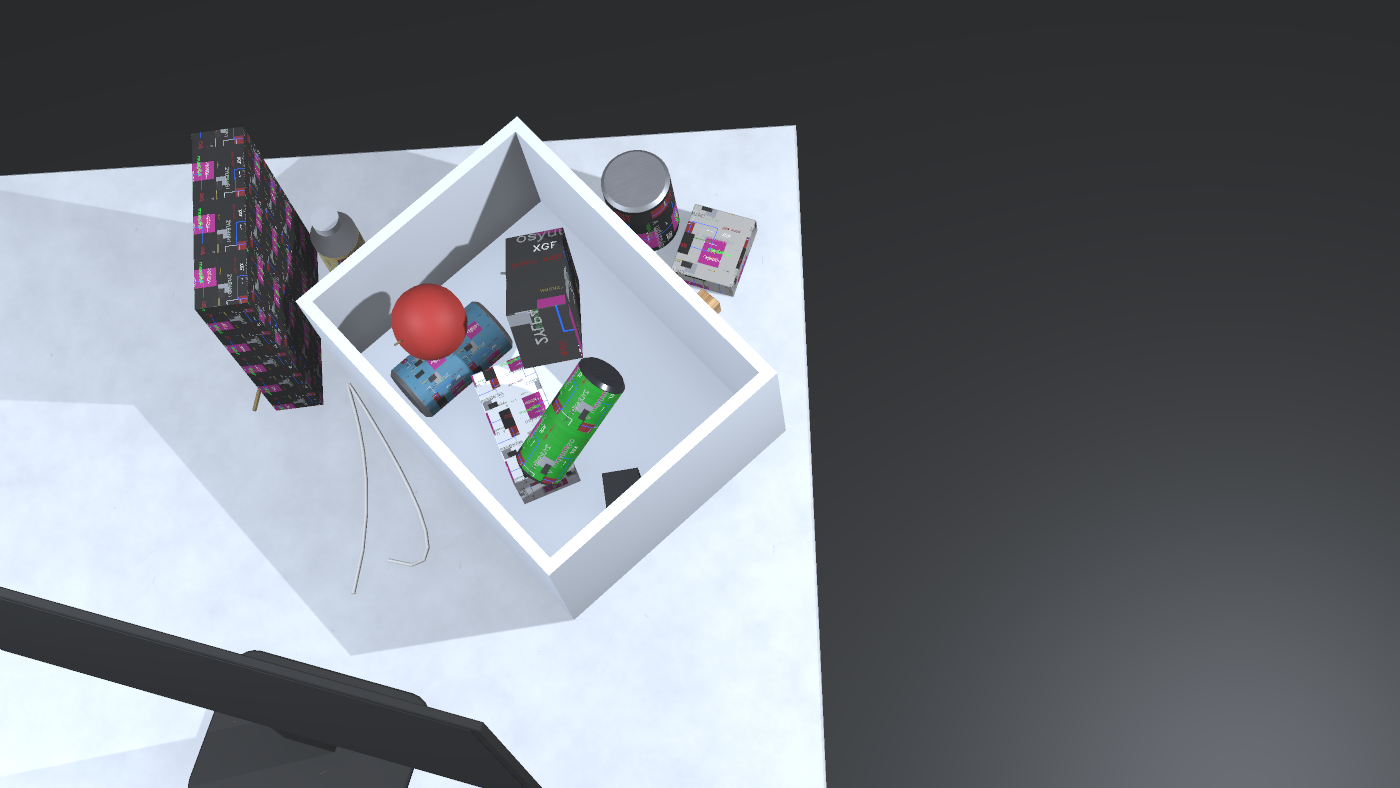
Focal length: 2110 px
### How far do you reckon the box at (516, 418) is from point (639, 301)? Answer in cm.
21

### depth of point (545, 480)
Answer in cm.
212

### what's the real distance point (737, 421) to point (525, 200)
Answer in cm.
40

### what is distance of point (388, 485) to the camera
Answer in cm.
225

